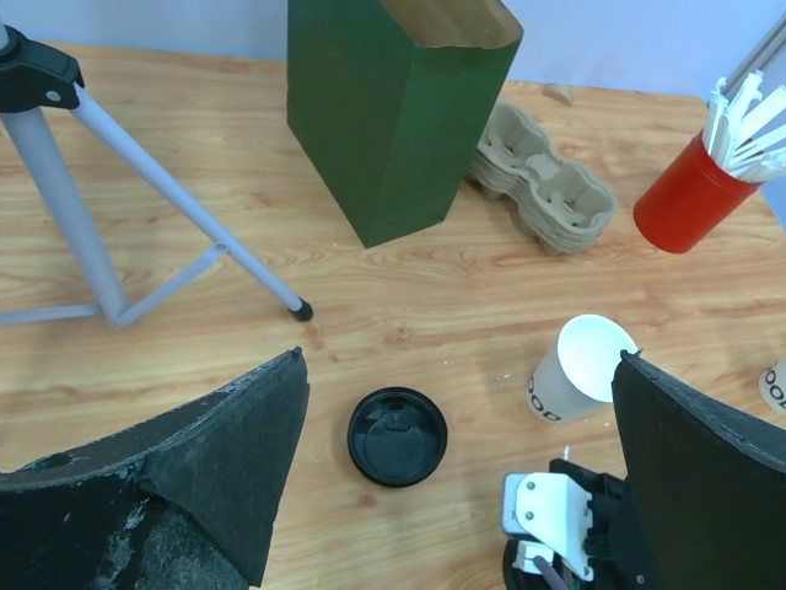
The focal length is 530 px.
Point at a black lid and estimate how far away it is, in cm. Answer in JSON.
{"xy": [396, 430], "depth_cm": 50.0}
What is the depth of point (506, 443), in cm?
54.7
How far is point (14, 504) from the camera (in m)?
0.050
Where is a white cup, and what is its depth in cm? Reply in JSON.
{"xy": [569, 384], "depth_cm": 48.0}
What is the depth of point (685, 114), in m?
0.974
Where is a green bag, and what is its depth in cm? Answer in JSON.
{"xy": [399, 62], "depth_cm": 41.5}
